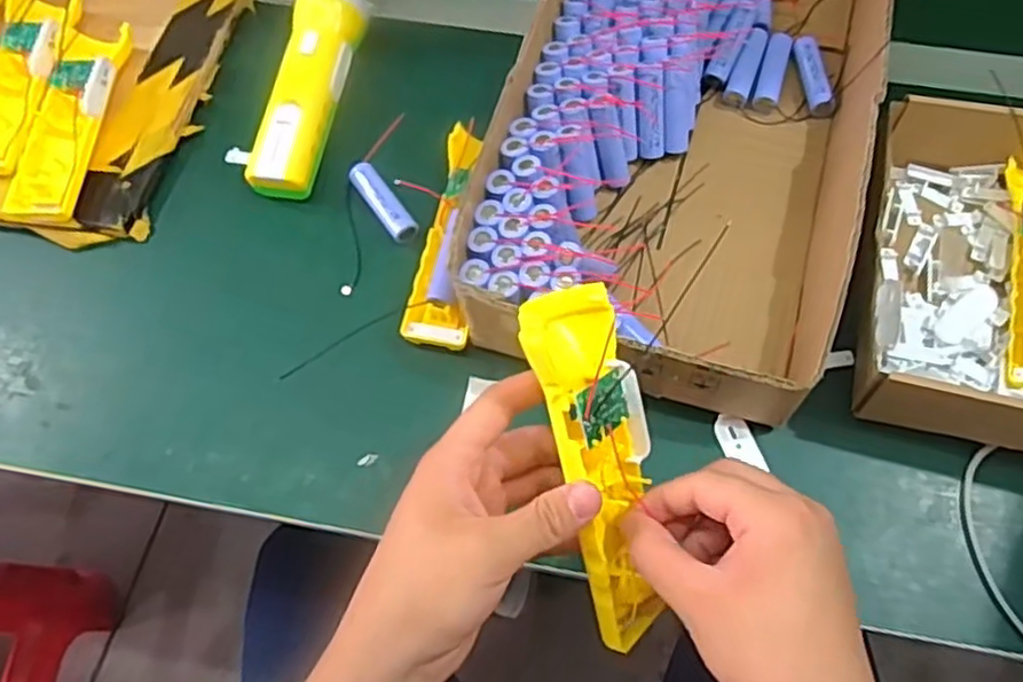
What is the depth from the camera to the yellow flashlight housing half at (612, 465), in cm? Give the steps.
Edges: (552, 290), (645, 633)
Real span across the view ≈ 16.1 cm
Span in pixels = sqrt((645 - 552)^2 + (633 - 290)^2) = 355 px
Focal length ≈ 760 px
Depth = focal length * real span / span in pixels = 760 * 16.1 / 355 = 34.5 cm
